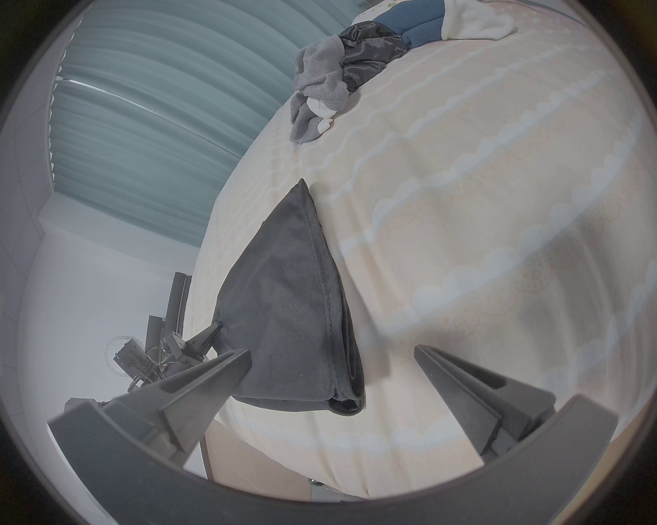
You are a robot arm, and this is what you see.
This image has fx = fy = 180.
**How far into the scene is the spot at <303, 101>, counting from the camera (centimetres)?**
~31.7 centimetres

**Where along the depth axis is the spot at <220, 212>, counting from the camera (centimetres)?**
~84.4 centimetres

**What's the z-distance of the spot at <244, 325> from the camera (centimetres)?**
~21.5 centimetres

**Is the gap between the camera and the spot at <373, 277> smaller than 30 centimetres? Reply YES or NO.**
YES

